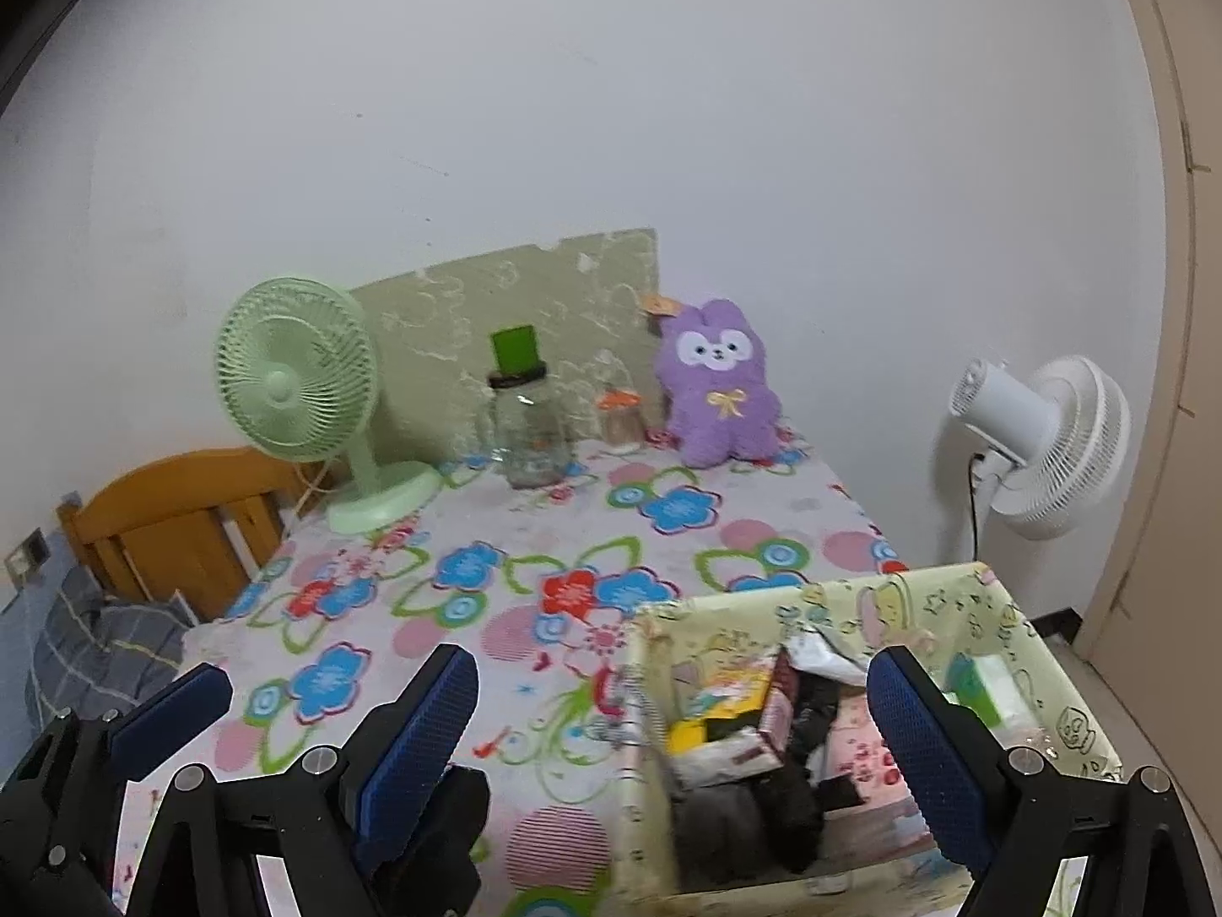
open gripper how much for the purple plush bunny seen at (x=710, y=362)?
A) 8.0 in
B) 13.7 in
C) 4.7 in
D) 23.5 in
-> C
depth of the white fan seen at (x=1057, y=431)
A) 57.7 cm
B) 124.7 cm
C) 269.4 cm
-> A
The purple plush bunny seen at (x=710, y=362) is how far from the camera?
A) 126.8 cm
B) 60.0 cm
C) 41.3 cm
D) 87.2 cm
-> B
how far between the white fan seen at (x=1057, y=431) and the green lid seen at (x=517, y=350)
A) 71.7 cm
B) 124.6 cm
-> A
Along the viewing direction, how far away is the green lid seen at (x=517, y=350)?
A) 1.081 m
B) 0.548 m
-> B
